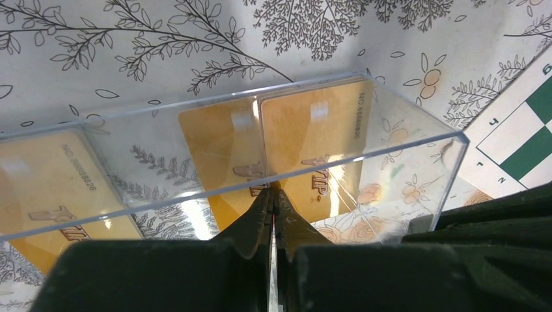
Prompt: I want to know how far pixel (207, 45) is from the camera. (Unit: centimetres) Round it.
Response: Around 11 centimetres.

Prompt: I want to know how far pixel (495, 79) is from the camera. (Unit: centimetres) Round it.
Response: Around 16 centimetres.

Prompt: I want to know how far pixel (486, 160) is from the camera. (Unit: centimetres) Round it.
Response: Around 20 centimetres.

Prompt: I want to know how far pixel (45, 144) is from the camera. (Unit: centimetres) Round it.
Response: Around 12 centimetres.

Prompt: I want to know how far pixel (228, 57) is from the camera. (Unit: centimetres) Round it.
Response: Around 12 centimetres.

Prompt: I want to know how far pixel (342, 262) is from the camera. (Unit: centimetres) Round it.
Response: Around 3 centimetres.

